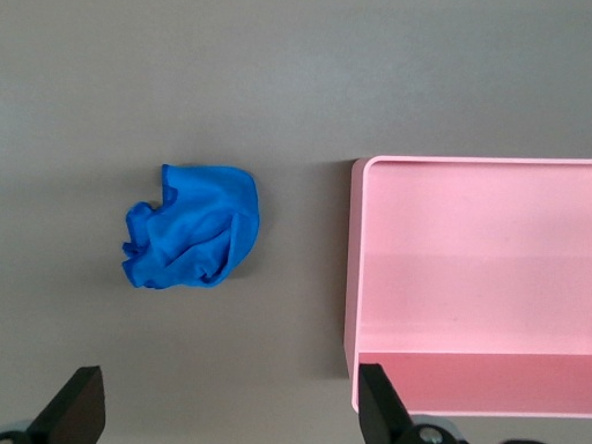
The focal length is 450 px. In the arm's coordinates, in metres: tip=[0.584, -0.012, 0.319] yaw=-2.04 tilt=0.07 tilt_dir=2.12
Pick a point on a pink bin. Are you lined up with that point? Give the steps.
Pink bin: at (487, 301)
Where the gripper would land: (257, 219)
Offset right in the picture ~ 0.256 m
Offset up in the picture ~ -0.099 m
Picture right, in the arm's axes = (cos(yaw), sin(yaw)) = (cos(-2.04), sin(-2.04)) = (-0.452, -0.892)
Picture up, in the arm's axes = (-sin(yaw), cos(yaw)) = (0.892, -0.452)
Move = offset right * picture right + offset up * picture up = 0.256 * (-0.452, -0.892) + (-0.099) * (0.892, -0.452) = (-0.204, -0.184) m
Goal = tip + move = (0.584, -0.012) + (-0.204, -0.184) = (0.380, -0.196) m
Length of the move = sqrt((-0.204)**2 + (-0.184)**2) = 0.275 m
Lined up (within 0.02 m)? 0.275 >= 0.02, so no
